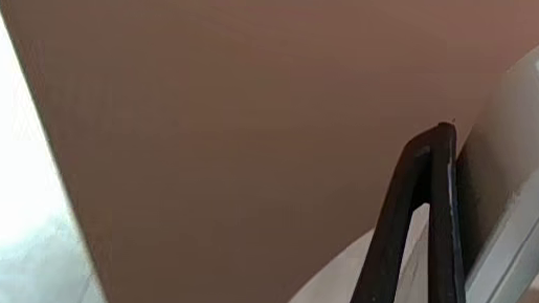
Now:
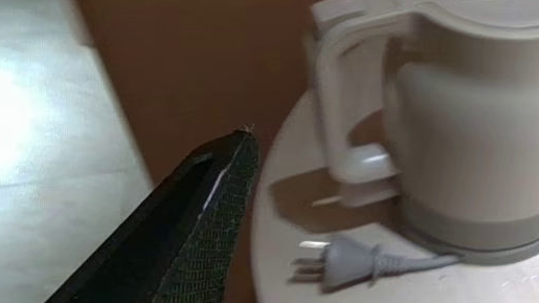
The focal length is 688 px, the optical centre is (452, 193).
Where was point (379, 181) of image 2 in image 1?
out of view
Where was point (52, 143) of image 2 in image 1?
hidden
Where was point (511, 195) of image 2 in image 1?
out of view
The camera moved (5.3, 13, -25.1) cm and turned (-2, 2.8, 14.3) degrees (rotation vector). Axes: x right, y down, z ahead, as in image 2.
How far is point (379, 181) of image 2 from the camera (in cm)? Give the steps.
Same point in image 1: out of view, so can't triangulate
Depth by eye ≈ 47.2 cm
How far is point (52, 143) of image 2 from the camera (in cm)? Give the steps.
Same point in image 1: hidden, so can't triangulate
Depth by eye ≈ 160.0 cm
